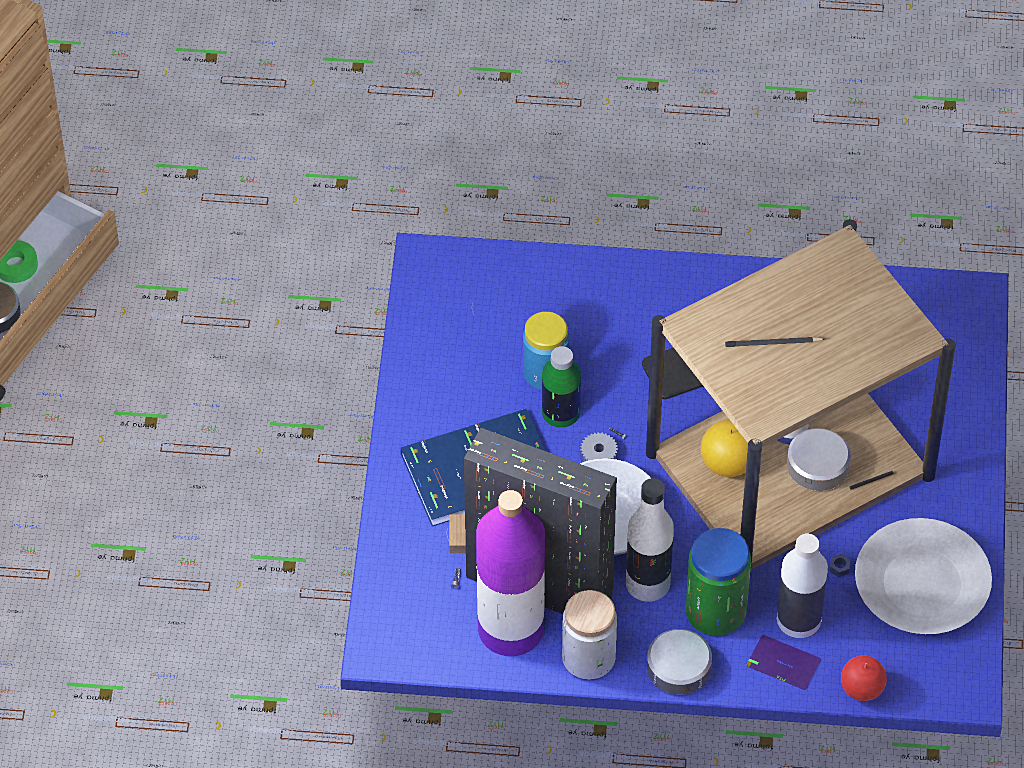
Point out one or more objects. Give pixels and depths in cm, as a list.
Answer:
- can (679,661): 511.4 cm
- block (457,533): 524.6 cm

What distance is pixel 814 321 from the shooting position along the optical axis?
5.086m

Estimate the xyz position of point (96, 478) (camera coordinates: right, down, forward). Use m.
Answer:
(-0.645, 0.147, 6.052)

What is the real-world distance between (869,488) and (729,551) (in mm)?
305

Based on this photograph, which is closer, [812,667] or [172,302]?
[812,667]

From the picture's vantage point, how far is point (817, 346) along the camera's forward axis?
5064 millimetres

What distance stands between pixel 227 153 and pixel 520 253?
3.344 ft

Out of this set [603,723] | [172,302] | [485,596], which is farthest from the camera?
[172,302]

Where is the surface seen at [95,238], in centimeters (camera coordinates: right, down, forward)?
(-66.2, -23.1, 620.1)

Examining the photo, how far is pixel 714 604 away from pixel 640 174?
1431 millimetres

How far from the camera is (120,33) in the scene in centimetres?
656.3

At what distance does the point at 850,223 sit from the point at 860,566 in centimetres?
45.9

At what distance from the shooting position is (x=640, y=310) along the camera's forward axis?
215.79 inches

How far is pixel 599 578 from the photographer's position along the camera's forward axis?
5.090 metres

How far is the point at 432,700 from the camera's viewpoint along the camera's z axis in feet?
19.109

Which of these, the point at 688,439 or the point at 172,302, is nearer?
the point at 688,439

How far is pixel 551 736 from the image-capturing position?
5789 mm

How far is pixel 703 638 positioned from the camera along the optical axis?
5.139 m
